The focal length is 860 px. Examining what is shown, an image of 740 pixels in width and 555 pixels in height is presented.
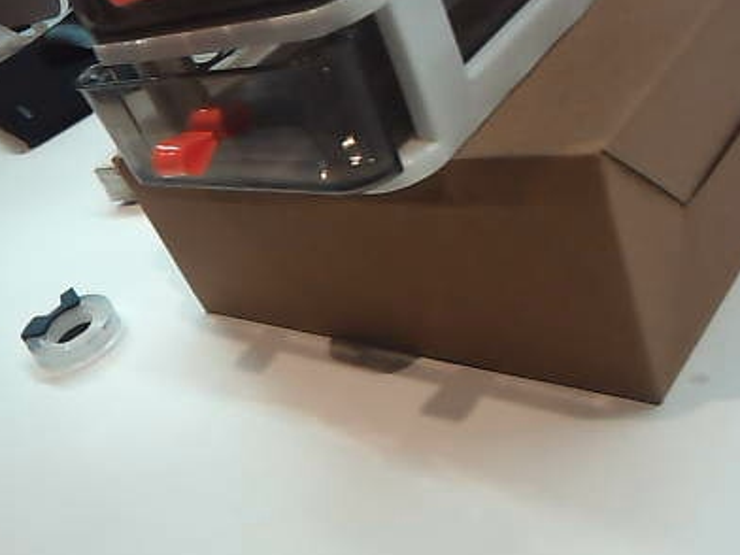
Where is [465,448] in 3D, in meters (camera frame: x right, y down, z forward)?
(0.032, 0.057, 0.285)

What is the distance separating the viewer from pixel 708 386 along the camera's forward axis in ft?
0.887

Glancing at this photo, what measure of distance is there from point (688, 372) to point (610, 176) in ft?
0.273

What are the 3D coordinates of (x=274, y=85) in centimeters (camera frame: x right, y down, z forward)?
(-2.8, -5.5, 25.0)

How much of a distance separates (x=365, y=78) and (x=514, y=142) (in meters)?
0.046

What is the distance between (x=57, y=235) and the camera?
582 mm

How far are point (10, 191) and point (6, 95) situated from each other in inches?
9.23

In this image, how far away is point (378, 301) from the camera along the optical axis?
1.059ft

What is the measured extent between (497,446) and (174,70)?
161 millimetres

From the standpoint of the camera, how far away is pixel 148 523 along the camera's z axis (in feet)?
1.024

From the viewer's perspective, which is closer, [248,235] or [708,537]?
[708,537]

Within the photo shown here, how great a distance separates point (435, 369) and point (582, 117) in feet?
0.383

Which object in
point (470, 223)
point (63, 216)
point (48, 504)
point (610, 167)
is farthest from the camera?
point (63, 216)

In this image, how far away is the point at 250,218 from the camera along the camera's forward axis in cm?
33.7

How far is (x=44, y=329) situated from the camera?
0.438m

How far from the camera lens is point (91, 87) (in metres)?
0.312

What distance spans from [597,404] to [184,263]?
0.204 metres

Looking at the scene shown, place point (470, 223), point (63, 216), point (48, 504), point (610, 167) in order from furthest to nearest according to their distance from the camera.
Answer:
point (63, 216)
point (48, 504)
point (470, 223)
point (610, 167)

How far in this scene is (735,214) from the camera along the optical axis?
29.6cm

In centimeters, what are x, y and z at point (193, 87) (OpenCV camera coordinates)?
(-5.7, -6.1, 27.7)

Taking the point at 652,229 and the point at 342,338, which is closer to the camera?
the point at 652,229

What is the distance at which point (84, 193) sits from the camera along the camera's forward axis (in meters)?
0.628

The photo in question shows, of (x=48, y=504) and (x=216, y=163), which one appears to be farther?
(x=48, y=504)
